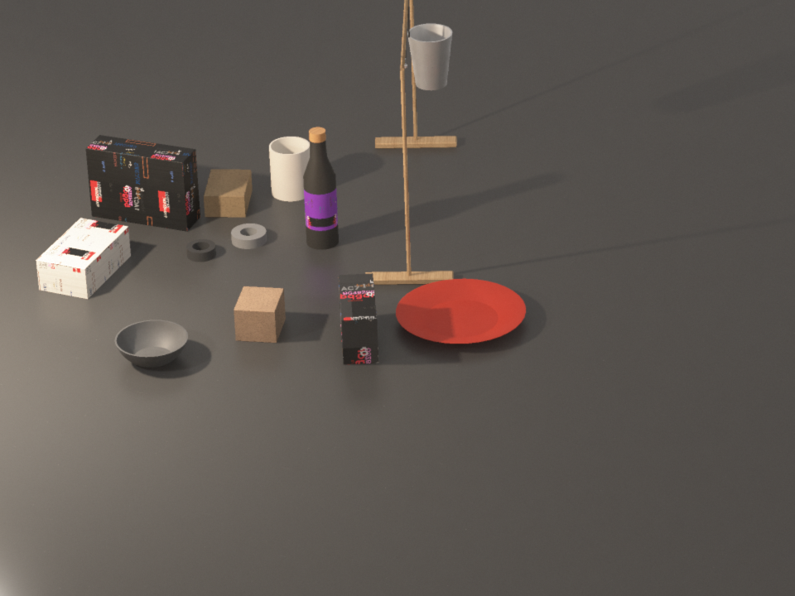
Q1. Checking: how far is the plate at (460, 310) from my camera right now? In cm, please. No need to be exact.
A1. approximately 545 cm

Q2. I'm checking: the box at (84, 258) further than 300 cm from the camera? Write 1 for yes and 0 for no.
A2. 1

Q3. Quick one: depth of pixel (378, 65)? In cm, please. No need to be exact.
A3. approximately 636 cm

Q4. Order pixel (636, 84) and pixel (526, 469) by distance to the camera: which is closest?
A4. pixel (526, 469)

